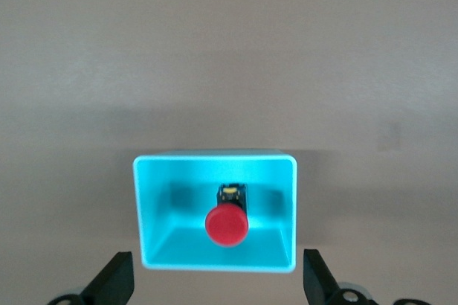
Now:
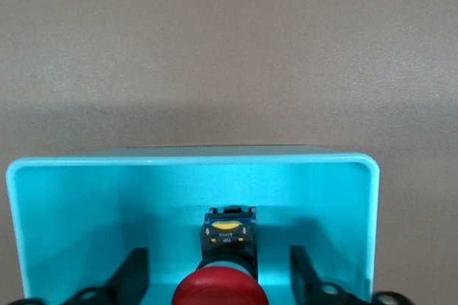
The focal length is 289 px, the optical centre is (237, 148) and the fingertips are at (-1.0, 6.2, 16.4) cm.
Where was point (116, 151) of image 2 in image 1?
[175, 151]
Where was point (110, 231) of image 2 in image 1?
[166, 196]
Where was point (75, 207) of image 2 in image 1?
[154, 181]
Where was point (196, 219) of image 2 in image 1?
[214, 190]
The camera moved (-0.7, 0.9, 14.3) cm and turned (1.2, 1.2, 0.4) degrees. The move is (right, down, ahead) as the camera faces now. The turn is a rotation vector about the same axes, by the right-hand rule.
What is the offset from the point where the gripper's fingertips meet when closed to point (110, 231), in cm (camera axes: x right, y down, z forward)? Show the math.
In image 1: (166, 196)
Lens distortion: small
Without the rotation = (166, 196) rotated by (-1.2, -1.2, -0.4) degrees = (160, 203)
Disparity in x = 160 - 110 = 50 px
Pixels from centre = 160 - 237 = -77 px
Depth = (focal length × move right - pixels from centre × move ahead) / disparity = (289 × (-0.7) - (-77) × 14.3) / 50 = (-202.3 - (-1101.1)) / 50 = 898.8 / 50 = 18.0 cm
Right of the camera = (x - centre x) × depth / focal length = (110 - 237) × 18.0 / 289 = -7.9 cm
Down from the camera = (y - centre y) × depth / focal length = (231 - 148) × 18.0 / 289 = 5.2 cm
From the fingertips = (right, down, depth) - fingertips = (-7.9, 5.2, 18.0) - (-1.0, 6.2, 16.4) = (-6.9, -1.0, 1.6) cm
Between the fingers? no
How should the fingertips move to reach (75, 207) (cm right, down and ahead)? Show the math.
In image 1: (154, 181)
Lens distortion: small
Without the rotation = (154, 181) rotated by (-1.2, -1.2, -0.4) degrees = (147, 188)
Disparity in x = 147 - 75 = 72 px
Pixels from centre = 147 - 237 = -90 px
Depth = (focal length × move right - pixels from centre × move ahead) / disparity = (289 × (-0.7) - (-90) × 14.3) / 72 = (-202.3 - (-1287)) / 72 = 1084.7 / 72 = 15.1 cm
Right of the camera = (x - centre x) × depth / focal length = (75 - 237) × 15.1 / 289 = -8.5 cm
Down from the camera = (y - centre y) × depth / focal length = (207 - 148) × 15.1 / 289 = 3.1 cm
From the fingertips = (right, down, depth) - fingertips = (-8.5, 3.1, 15.1) - (-1.0, 6.2, 16.4) = (-7.5, -3.1, -1.3) cm
Between the fingers? no
